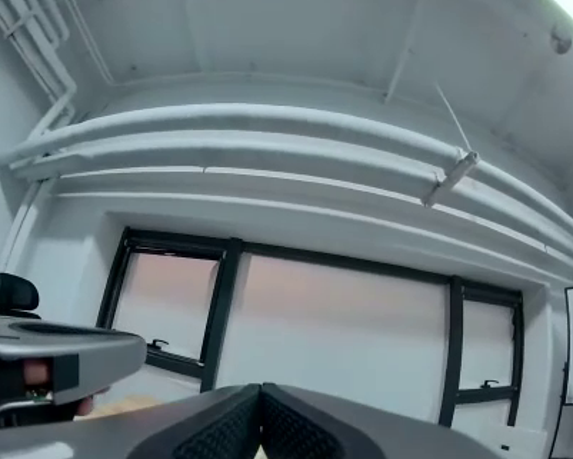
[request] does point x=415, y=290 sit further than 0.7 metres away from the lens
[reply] Yes.
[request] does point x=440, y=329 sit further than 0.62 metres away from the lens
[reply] Yes.
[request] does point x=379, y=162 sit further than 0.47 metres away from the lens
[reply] Yes.
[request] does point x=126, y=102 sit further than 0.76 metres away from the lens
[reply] Yes.
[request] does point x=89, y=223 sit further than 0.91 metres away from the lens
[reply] Yes.
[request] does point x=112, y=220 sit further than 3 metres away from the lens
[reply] No.
